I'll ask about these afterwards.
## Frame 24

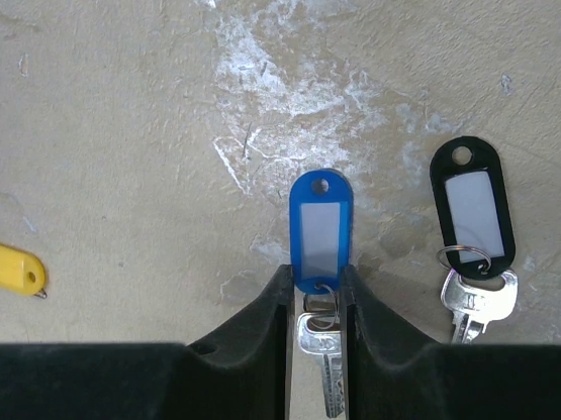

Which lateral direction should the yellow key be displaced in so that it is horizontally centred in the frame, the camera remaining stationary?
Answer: right
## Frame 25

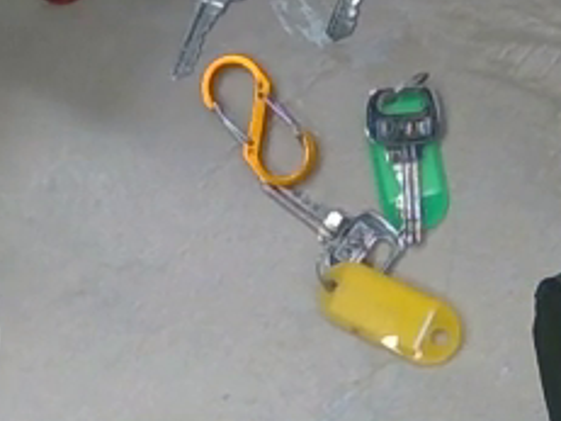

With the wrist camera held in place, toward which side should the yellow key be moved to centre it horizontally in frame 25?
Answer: left
